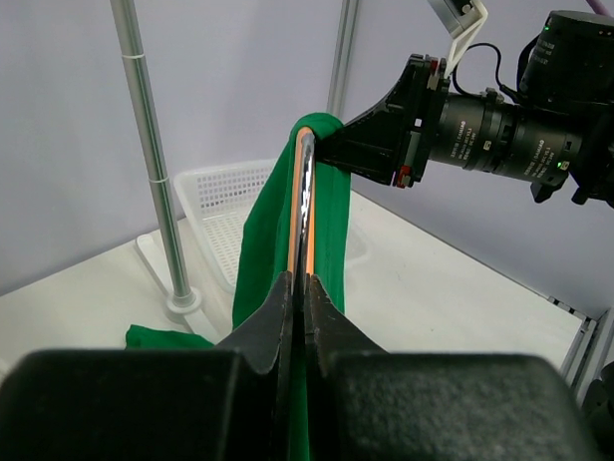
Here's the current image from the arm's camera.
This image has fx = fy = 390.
Operator: I'd like the distance from the camera to the point at (174, 338).
(a) 57 cm (b) 40 cm
Robot: a
Operator: What's the distance between the point at (174, 338) and the point at (579, 143)?
(a) 83 cm (b) 35 cm (c) 23 cm (d) 54 cm
Robot: d
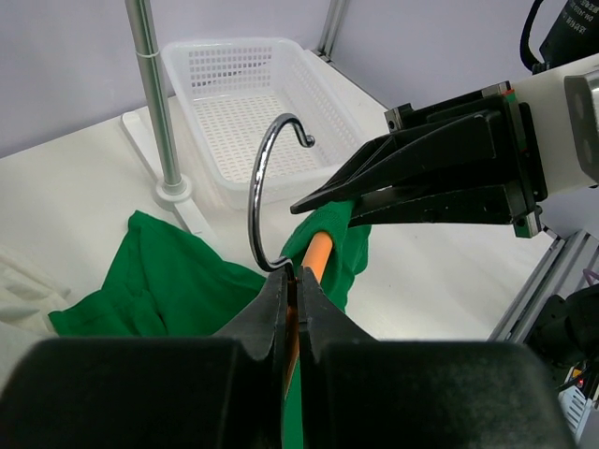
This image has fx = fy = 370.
Operator: I'd like the distance from the camera to the point at (414, 190).
(a) 99 cm (b) 21 cm (c) 46 cm
Robot: b
Operator: What's the distance between the point at (566, 74) and the point at (182, 162)?
(a) 57 cm (b) 104 cm
Robot: a
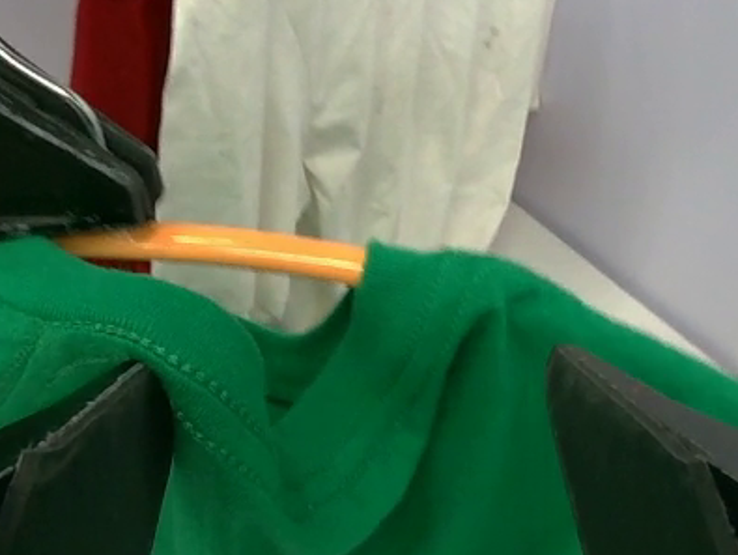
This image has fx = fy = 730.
Operator: I'd like the distance from the camera to the point at (161, 36).
(a) 110 cm (b) 63 cm (c) 36 cm (d) 192 cm
Robot: c
Operator: What's the distance between the point at (423, 157) and the point at (219, 27)?
(a) 25 cm (b) 53 cm (c) 111 cm
Robot: a
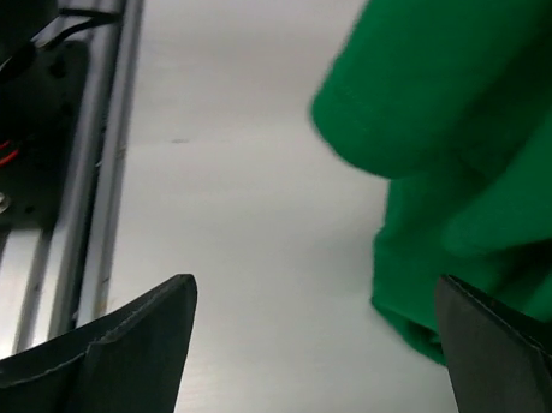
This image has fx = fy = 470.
Operator: I'd like the distance from the camera to the point at (502, 191).
(a) 15 cm (b) 7 cm
Robot: a
Operator: What's the distance between the point at (354, 181) and the point at (502, 191)?
(a) 53 cm (b) 22 cm (c) 14 cm (d) 34 cm
Robot: b
